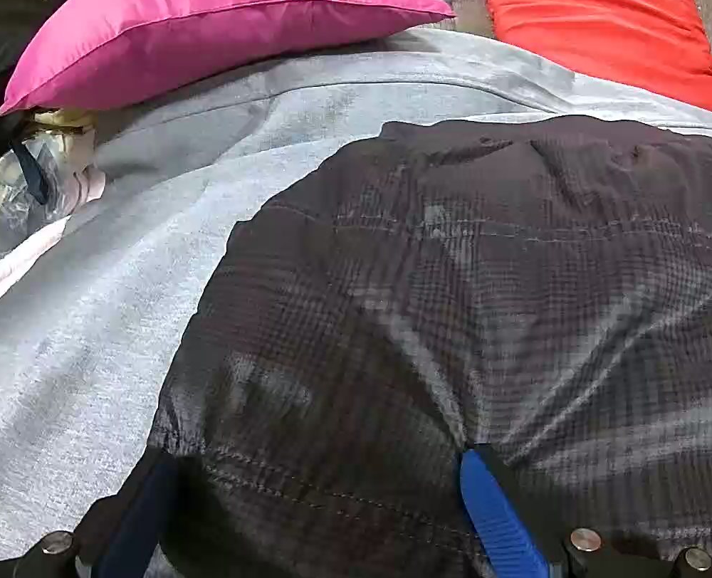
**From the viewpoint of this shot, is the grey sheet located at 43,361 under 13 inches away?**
yes

